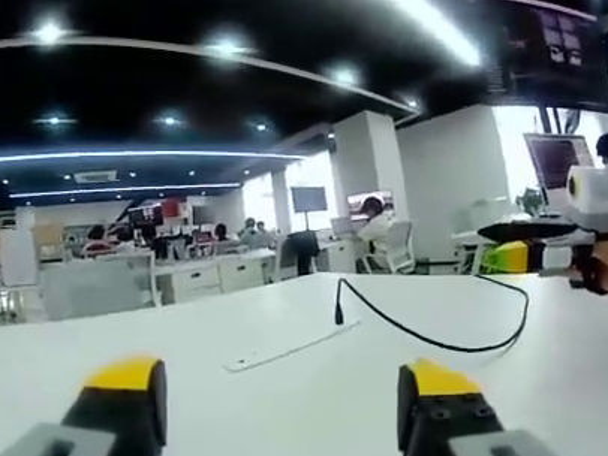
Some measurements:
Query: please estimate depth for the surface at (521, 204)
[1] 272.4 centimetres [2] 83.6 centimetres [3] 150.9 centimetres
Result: 1
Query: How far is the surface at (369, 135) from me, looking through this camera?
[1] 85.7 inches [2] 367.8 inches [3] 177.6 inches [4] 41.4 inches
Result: 3
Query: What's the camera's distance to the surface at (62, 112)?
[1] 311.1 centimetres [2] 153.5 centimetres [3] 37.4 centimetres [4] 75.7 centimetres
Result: 1
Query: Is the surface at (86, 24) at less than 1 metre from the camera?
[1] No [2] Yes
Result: 1
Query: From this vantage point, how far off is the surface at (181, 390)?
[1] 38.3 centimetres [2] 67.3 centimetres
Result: 1
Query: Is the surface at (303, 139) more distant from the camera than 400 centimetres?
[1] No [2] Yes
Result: 2
